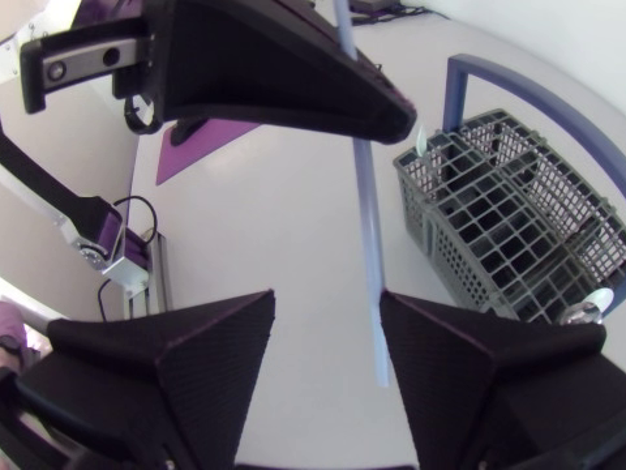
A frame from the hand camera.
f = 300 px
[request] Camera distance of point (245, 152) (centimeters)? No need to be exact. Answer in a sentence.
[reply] Point (245, 152) sits 55 centimeters from the camera.
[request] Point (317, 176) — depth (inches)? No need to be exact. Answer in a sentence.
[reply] From where the picture was taken, point (317, 176) is about 18 inches away.
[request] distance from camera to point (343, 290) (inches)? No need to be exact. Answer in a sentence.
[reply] In this image, the depth of point (343, 290) is roughly 14 inches.
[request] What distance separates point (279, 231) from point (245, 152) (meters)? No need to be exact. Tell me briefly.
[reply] Straight-line distance, point (279, 231) to point (245, 152): 0.22 meters.
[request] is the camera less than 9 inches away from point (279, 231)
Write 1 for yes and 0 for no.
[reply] 0
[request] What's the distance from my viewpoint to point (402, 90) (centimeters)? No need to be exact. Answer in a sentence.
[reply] Relative to the camera, point (402, 90) sits at a depth of 50 centimeters.
